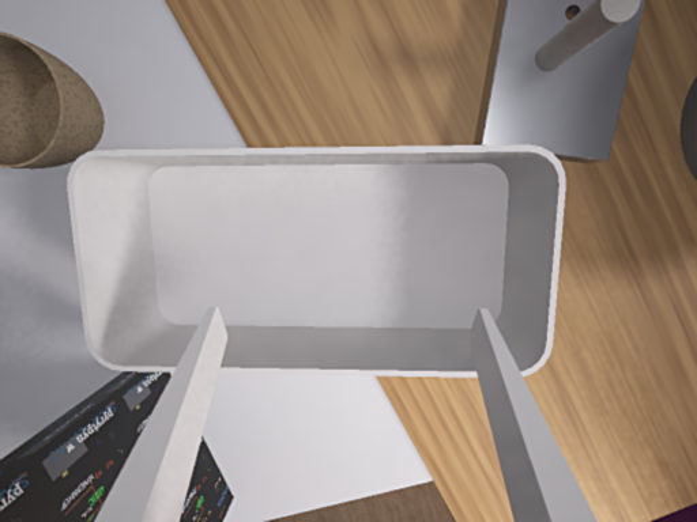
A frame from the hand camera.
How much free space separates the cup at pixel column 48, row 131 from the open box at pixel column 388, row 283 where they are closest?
3.0cm
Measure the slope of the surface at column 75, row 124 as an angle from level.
87°
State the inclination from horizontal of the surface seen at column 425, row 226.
0°
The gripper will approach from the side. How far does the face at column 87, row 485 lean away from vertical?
0°
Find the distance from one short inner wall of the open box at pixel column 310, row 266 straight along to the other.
24.1cm
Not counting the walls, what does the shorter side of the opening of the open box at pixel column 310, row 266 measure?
11.1cm
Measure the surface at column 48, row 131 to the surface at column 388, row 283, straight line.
25.5cm
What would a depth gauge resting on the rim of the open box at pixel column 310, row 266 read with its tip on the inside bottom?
6.9cm
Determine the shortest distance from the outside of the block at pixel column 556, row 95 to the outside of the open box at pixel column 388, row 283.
0.5cm
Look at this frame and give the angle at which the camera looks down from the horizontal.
80°
